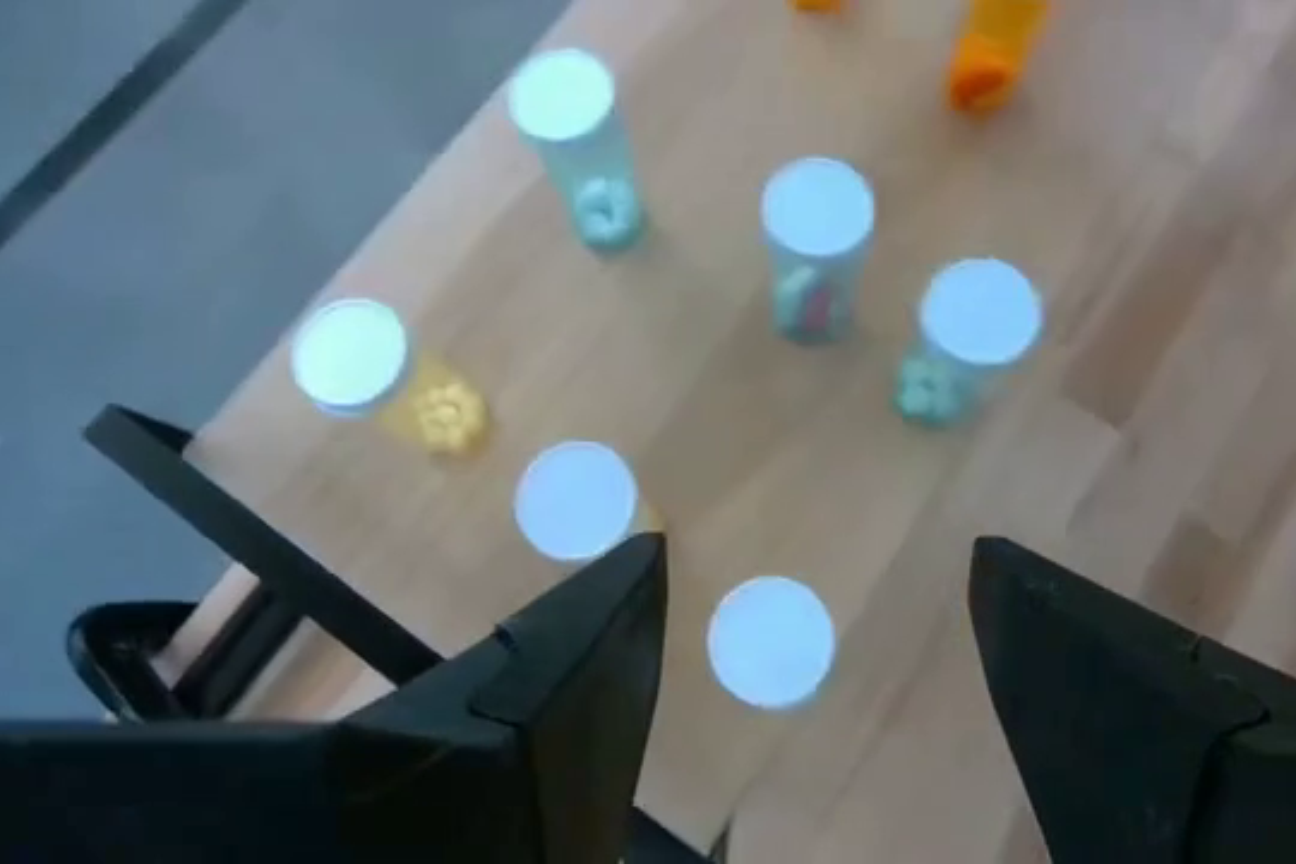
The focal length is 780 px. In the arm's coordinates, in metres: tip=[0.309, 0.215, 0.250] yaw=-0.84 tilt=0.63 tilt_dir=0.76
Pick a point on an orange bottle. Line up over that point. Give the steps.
Orange bottle: at (990, 80)
Going straight down, the gripper lands at: (819, 603)
Offset right in the image: about 0.060 m
Offset up in the image: about 0.165 m
Image right, in the arm's axes = (cos(yaw), sin(yaw)) = (cos(-0.84), sin(-0.84)) = (0.667, -0.745)
Image up, in the arm's axes = (-sin(yaw), cos(yaw)) = (0.745, 0.667)
Move = offset right * image right + offset up * image up = 0.060 * (0.667, -0.745) + 0.165 * (0.745, 0.667) = (0.163, 0.065) m
New position = tip + move = (0.309, 0.215) + (0.163, 0.065) = (0.472, 0.280) m
Length of the move = sqrt(0.163^2 + 0.065^2) = 0.175 m
Lined up to begin with (within 0.02 m)? 0.175 >= 0.02, so no
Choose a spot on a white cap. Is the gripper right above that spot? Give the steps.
White cap: at (771, 625)
Going straight down, the gripper lands at: (819, 603)
Offset right in the image: about -0.010 m
Offset up in the image: about -0.005 m
Image right, in the arm's axes = (cos(yaw), sin(yaw)) = (cos(-0.84), sin(-0.84)) = (0.667, -0.745)
Image up, in the arm's axes = (-sin(yaw), cos(yaw)) = (0.745, 0.667)
Move = offset right * image right + offset up * image up = -0.010 * (0.667, -0.745) + (-0.005) * (0.745, 0.667) = (-0.010, 0.004) m
New position = tip + move = (0.309, 0.215) + (-0.010, 0.004) = (0.299, 0.219) m
Length of the move = sqrt((-0.010)^2 + 0.004^2) = 0.011 m
Lined up (within 0.02 m)? 0.011 < 0.02, so yes
